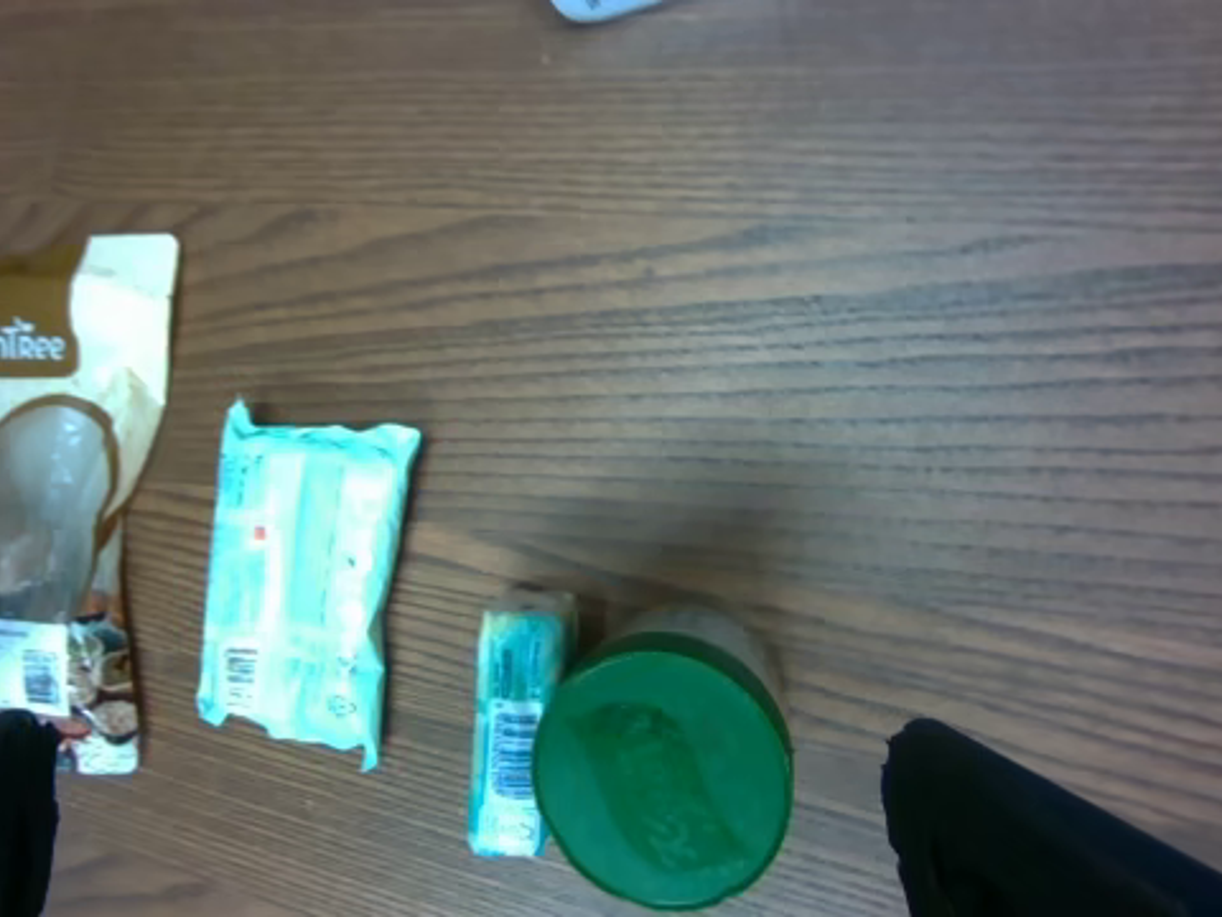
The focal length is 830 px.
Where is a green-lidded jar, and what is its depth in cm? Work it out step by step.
Position in the image: (665, 750)
Opposite edges: (535, 757), (790, 757)
Apparent size = 790 - 535 = 255 px
Real size: about 6.3 cm
Distance = focal length * real size / apparent size = 830 * 6.3 / 255 = 20.5 cm
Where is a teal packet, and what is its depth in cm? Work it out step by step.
Position in the image: (314, 480)
Opposite edges: (282, 736), (322, 428)
Apparent size = sqrt((322 - 282)^2 + (736 - 428)^2) = 311 px
Real size: about 12.1 cm
Distance = focal length * real size / apparent size = 830 * 12.1 / 311 = 32.3 cm
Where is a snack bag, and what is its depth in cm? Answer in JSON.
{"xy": [26, 340], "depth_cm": 35.4}
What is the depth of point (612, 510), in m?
0.295
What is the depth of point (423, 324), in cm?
32.0
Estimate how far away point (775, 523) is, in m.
0.279
